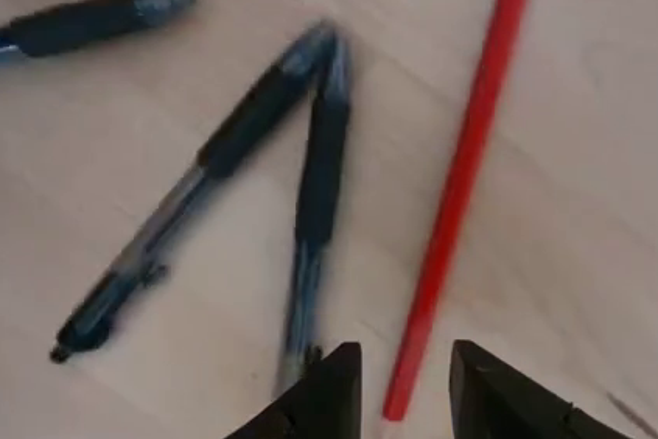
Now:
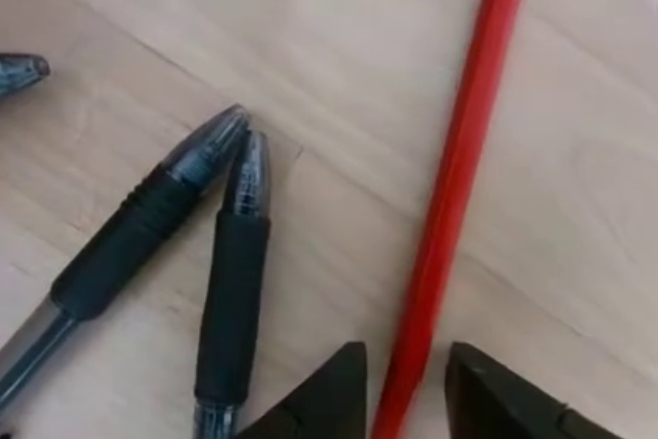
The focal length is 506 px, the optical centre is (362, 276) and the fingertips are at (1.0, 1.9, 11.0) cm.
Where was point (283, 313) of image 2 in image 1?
[359, 176]
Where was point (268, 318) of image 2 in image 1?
[347, 179]
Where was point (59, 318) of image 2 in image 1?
[202, 177]
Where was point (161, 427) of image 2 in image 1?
[269, 264]
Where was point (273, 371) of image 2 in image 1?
[350, 219]
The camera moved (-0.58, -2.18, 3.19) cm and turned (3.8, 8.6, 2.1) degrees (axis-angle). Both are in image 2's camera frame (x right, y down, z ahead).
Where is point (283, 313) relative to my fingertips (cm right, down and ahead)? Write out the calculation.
Match in image 1: (359, 176)
Lens distortion: small
With the camera's turn undone = (359, 176) rotated by (-3.8, -8.6, -2.1) degrees = (280, 211)
Disparity in y = 211 - 313 = -102 px
Pixels from centre = 211 - 276 = -65 px
Depth = (focal length * move down - pixels from centre * move ahead) / disparity = (506 * (-2.18) - (-65) * 3.19) / (-102) = (-1103.08 - (-207.35)) / (-102) = -895.73 / (-102) = 8.8 cm
Right of the camera = (x - centre x) * depth / focal length = (283 - 362) * 8.8 / 506 = -1.4 cm
Down from the camera = (y - centre y) * depth / focal length = (313 - 276) * 8.8 / 506 = 0.6 cm
Offset = (right, down, depth) - fingertips = (-1.4, 0.6, 8.8) - (1.0, 1.9, 11.0) = (-2.4, -1.3, -2.2) cm
Between the fingers? no
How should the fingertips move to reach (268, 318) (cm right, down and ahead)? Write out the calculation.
Match in image 1: (347, 179)
Lens distortion: small
With the camera's turn undone = (347, 179) rotated by (-3.8, -8.6, -2.1) degrees = (268, 214)
Disparity in y = 214 - 318 = -104 px
Pixels from centre = 214 - 276 = -62 px
Depth = (focal length * move down - pixels from centre * move ahead) / disparity = (506 * (-2.18) - (-62) * 3.19) / (-104) = (-1103.08 - (-197.78)) / (-104) = -905.3 / (-104) = 8.7 cm
Right of the camera = (x - centre x) * depth / focal length = (268 - 362) * 8.7 / 506 = -1.6 cm
Down from the camera = (y - centre y) * depth / focal length = (318 - 276) * 8.7 / 506 = 0.7 cm
Offset = (right, down, depth) - fingertips = (-1.6, 0.7, 8.7) - (1.0, 1.9, 11.0) = (-2.6, -1.2, -2.3) cm
Between the fingers? no
